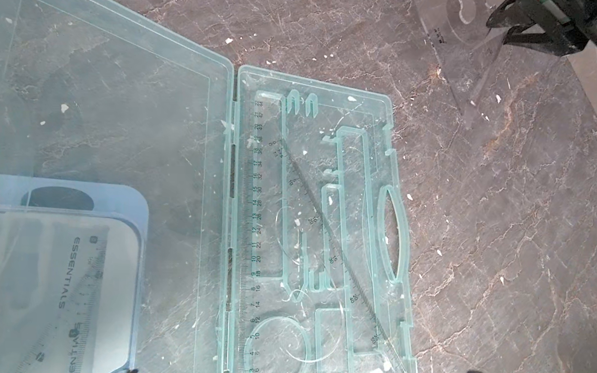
I'd like the distance from the camera to the point at 282,310.
approximately 241mm
What's the distance to the point at 444,269 from the camera position?
approximately 302mm
At what distance from the camera does the point at 28,119 appear?
approximately 224mm
How far is it from the point at 143,41 over to the point at 444,269?
approximately 317mm
The point at 416,294 is how far from the camera?
approximately 284mm
